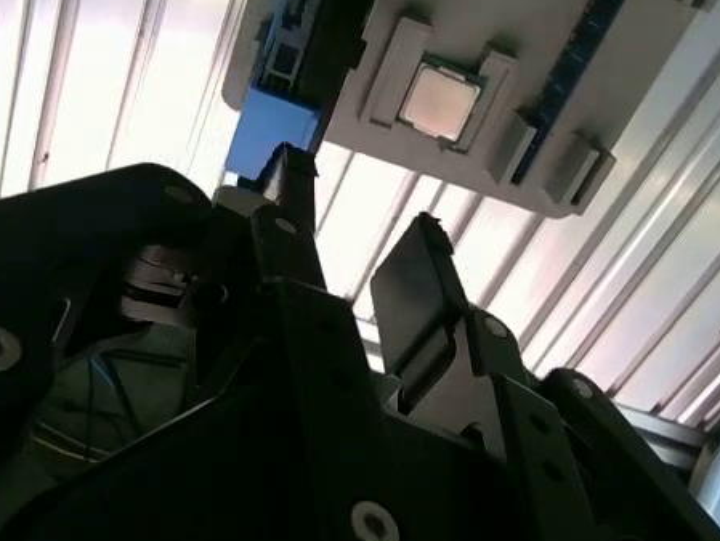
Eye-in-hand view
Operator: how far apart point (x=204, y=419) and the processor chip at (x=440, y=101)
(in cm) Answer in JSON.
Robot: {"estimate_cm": 27.5}
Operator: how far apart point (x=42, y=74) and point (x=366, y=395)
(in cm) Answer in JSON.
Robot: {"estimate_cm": 31.7}
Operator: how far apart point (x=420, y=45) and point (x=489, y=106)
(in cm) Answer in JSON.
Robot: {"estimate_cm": 4.8}
